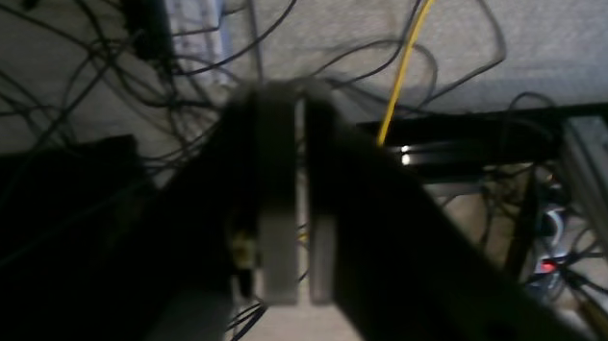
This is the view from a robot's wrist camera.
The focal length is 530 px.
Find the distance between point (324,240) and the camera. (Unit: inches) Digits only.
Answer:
3.8
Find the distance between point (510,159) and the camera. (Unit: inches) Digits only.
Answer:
32.0
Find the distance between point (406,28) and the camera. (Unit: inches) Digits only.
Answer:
27.3
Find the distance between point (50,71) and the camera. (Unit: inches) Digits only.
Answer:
28.9
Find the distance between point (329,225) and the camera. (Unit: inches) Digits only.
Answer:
3.7
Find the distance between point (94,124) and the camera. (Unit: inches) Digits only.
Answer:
31.8
